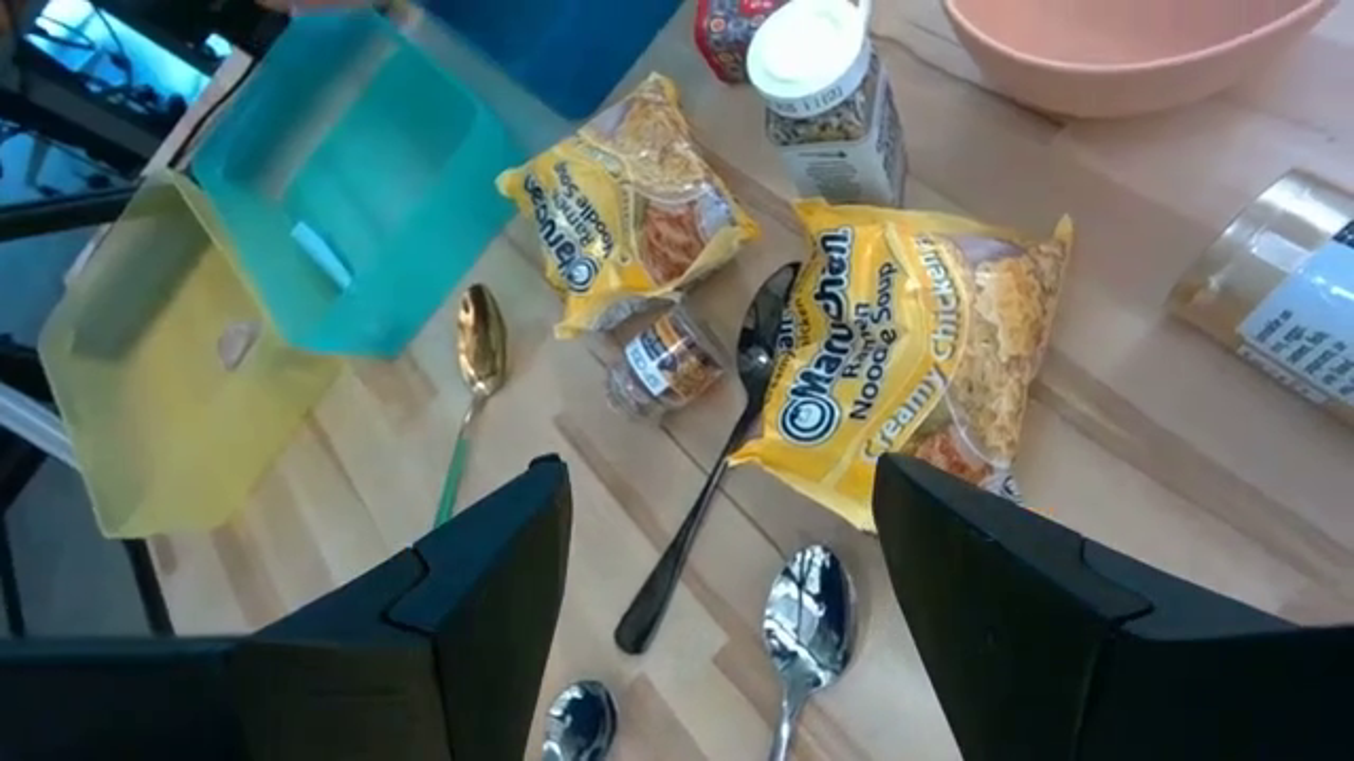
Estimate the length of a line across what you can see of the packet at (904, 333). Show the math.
True size ≈ 13.0 cm
Opposite edges: (863, 527), (930, 215)
Size in the image = √((930 − 863)² + (527 − 215)²) = 319 px
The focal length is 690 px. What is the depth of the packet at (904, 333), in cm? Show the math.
Distance from the camera = focal length × true size ÷ size in the image = 690 × 13.0 ÷ 319 = 28.1 cm
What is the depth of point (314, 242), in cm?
51.6
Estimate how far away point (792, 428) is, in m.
0.262
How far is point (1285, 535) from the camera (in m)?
0.239
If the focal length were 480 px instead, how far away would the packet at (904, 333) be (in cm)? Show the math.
Distance from the camera = focal length × true size ÷ size in the image = 480 × 13.0 ÷ 319 = 19.6 cm
